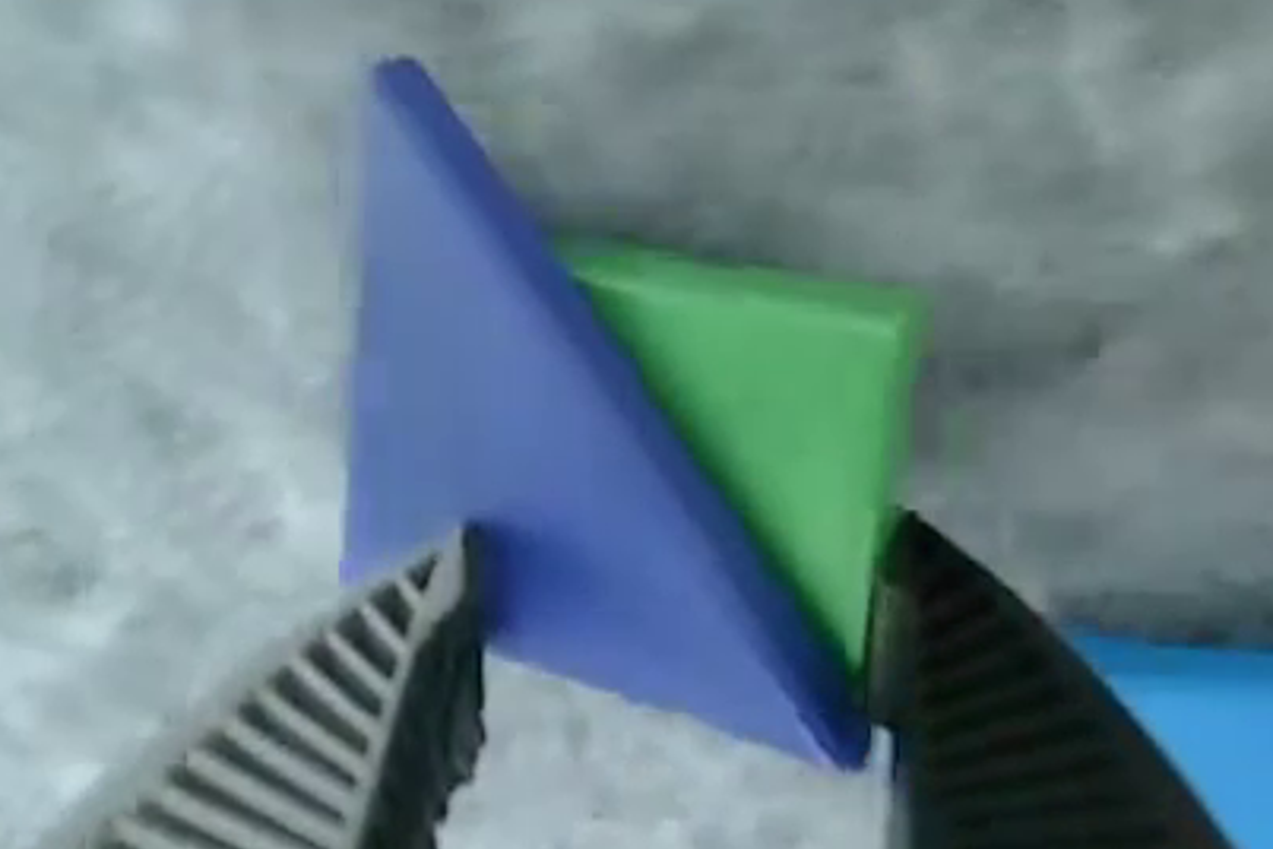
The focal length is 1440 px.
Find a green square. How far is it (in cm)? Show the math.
Position in the image: (780, 375)
Edge pixels: (706, 464), (922, 309)
Size in pixels = sqrt((922 - 706)^2 + (464 - 309)^2) = 266 px
Physical size: about 2.3 cm
Depth = focal length * physical size / size in pixels = 1440 * 2.3 / 266 = 12.5 cm
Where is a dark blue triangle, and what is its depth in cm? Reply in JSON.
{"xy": [505, 419], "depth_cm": 12.7}
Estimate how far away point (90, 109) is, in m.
0.140
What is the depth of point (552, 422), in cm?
12.4
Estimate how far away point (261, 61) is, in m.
0.137
